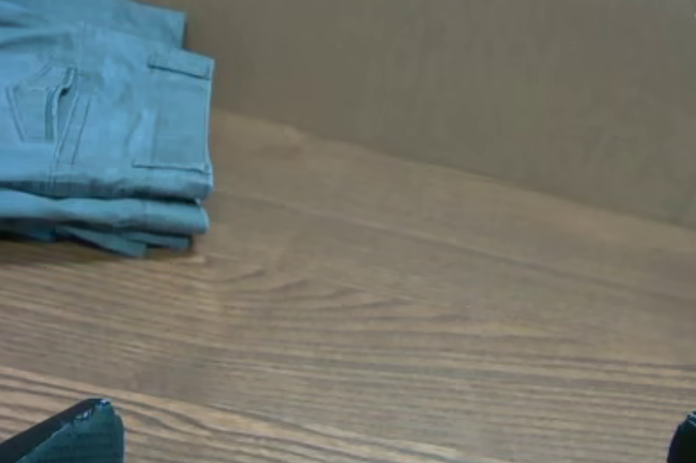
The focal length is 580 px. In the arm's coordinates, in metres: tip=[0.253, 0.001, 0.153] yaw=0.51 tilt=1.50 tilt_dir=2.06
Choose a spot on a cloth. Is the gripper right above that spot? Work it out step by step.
Cloth: at (18, 92)
Going straight down, the gripper lands: below the picture
Offset right in the picture ≈ -0.234 m
Offset up in the picture ≈ 0.309 m
Picture right, in the arm's axes = (cos(yaw), sin(yaw)) = (cos(0.51), sin(0.51)) = (0.873, 0.488)
Picture up, in the arm's axes = (-sin(yaw), cos(yaw)) = (-0.488, 0.873)
Move = offset right · picture right + offset up · picture up = -0.234 · (0.873, 0.488) + 0.309 · (-0.488, 0.873) = (-0.355, 0.156) m
Goal = tip + move = (0.253, 0.001) + (-0.355, 0.156) = (-0.102, 0.157) m
Distance to move = √((-0.355)² + 0.156²) = 0.388 m
Lined up (within 0.02 m)? 0.388 ≥ 0.02, so no
